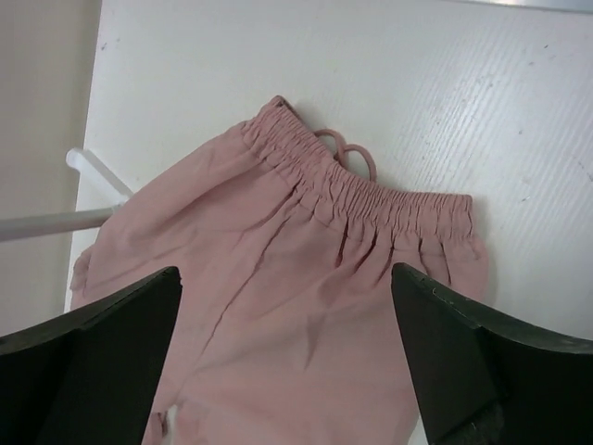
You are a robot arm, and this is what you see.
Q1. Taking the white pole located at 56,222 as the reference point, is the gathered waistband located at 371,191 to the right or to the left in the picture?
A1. Right.

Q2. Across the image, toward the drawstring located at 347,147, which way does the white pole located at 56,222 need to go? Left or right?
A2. Right.

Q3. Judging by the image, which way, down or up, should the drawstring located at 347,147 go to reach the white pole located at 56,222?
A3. Down.

